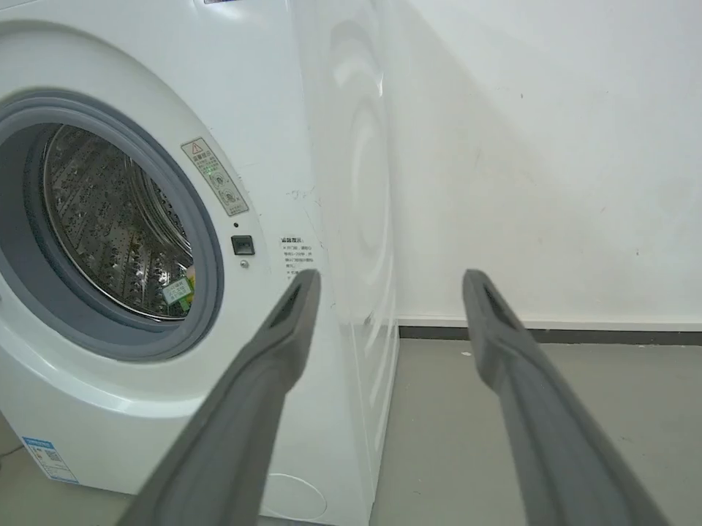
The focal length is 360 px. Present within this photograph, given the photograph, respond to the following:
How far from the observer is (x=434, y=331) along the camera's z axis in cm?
94.6

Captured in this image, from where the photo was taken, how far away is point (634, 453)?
59.0 cm

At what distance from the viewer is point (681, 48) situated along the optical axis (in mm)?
597

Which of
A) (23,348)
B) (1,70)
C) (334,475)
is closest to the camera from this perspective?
(1,70)

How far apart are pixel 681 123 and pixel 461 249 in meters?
0.513

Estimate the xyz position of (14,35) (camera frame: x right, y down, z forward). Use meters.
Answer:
(-0.328, -0.222, 0.356)

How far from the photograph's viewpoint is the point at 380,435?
2.100 feet

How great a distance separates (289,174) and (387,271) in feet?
1.460

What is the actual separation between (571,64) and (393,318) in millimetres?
642

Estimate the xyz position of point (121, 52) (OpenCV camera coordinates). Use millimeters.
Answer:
(-205, -188, 330)

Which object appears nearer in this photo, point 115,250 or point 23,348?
point 23,348

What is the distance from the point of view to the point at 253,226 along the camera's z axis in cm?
38.1

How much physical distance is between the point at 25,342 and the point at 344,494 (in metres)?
0.517

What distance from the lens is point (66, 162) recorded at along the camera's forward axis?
1.790 ft

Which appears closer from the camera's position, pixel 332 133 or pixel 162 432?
pixel 332 133

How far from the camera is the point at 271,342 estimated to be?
8.4 centimetres

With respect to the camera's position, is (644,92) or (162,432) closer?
(162,432)

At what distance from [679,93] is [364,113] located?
64.0 cm

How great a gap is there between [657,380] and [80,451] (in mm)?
1128

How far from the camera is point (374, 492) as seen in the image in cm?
56.0

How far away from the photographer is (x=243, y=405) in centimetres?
7.0

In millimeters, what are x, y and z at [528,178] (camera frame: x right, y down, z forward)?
(386, -185, 753)

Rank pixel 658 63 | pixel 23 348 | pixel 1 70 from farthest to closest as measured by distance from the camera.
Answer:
pixel 658 63 → pixel 23 348 → pixel 1 70
